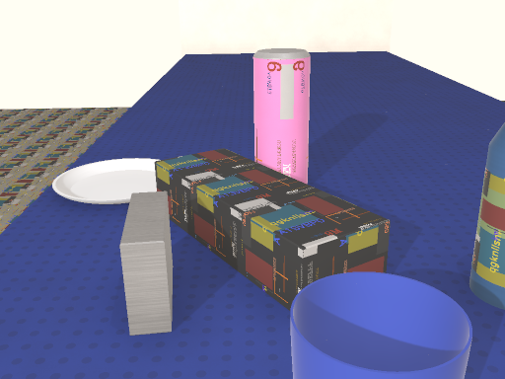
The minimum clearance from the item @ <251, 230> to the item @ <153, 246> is 3.4 centimetres.
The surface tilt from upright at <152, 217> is 90°.
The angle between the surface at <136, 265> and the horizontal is 90°.
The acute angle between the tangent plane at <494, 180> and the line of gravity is 0°.
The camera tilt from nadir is 70°.
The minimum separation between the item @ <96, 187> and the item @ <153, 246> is 11.8 centimetres.
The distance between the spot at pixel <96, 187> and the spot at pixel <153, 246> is 27.4 centimetres.
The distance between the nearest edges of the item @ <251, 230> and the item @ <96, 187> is 1.8 centimetres.
